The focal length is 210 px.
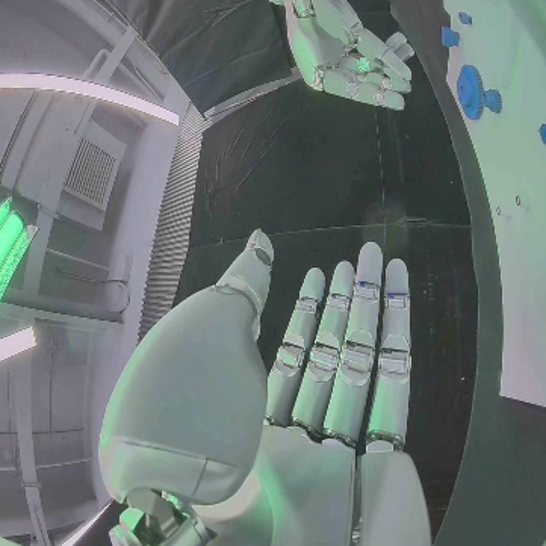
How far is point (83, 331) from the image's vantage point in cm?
135.0

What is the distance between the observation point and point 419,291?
553 millimetres

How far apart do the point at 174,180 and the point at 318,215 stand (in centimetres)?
114.4

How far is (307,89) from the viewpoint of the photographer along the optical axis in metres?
0.97

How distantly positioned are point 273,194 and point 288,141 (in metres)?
0.25

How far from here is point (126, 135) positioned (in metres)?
1.87

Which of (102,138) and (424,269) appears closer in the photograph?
(424,269)

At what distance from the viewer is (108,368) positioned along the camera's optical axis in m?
1.22

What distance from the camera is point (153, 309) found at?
3.771 ft

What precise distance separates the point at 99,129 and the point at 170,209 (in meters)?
1.31

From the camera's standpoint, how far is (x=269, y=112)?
1055 millimetres

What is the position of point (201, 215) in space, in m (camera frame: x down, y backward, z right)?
(-0.271, -1.108, -0.398)

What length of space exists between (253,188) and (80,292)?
173.7cm

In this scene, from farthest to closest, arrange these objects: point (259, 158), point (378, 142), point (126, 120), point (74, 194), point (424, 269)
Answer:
point (126, 120)
point (74, 194)
point (259, 158)
point (378, 142)
point (424, 269)

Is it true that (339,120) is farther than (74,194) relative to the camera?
No

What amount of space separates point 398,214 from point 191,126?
5.251 feet

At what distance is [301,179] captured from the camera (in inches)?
33.55

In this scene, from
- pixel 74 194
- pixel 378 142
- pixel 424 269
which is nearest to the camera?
pixel 424 269

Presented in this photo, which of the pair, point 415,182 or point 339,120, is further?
point 339,120

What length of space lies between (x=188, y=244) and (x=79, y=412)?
1571mm

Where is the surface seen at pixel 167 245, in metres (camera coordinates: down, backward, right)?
(-0.158, -1.221, -0.686)

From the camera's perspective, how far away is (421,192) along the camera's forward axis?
0.61m

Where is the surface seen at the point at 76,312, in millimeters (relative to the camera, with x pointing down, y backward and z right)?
(205, -1169, -1615)
